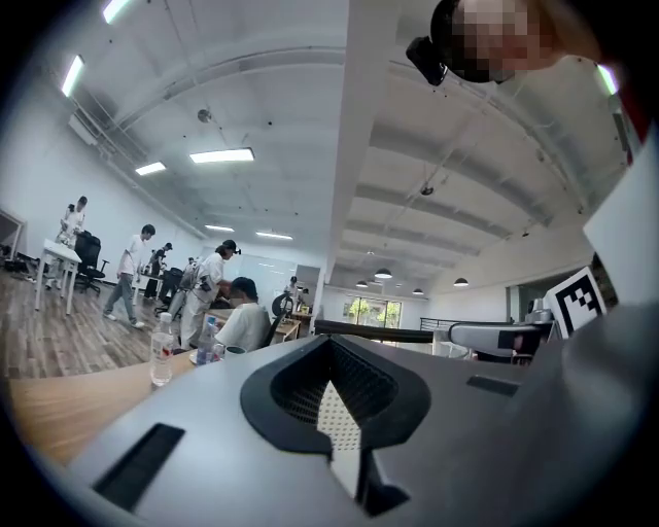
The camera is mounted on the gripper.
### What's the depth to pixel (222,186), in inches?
144.9 in

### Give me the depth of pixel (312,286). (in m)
5.441 m

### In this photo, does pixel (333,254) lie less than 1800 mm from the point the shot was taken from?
no

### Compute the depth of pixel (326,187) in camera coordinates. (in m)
3.447 m

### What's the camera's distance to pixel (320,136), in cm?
220.1 cm

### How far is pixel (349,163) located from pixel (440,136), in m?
2.011 m

